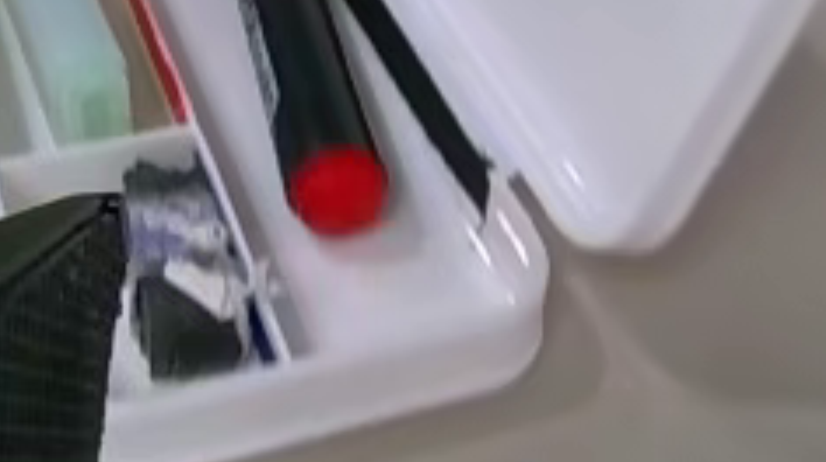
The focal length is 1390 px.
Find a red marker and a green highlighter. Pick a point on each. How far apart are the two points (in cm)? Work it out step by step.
Red marker: pixel (334, 169), depth ≈ 23.9 cm
Green highlighter: pixel (75, 64), depth ≈ 24.6 cm
Difference in the image plane ≈ 5.0 cm
Depth difference = 24.6 - 23.9 = 0.7 cm
Straight-line distance = √(difference in the image plane² + depth difference²) = √(5.0² + 0.7²) = 5.0 cm
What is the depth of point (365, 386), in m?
0.209
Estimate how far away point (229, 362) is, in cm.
21.3
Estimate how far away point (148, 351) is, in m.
0.215
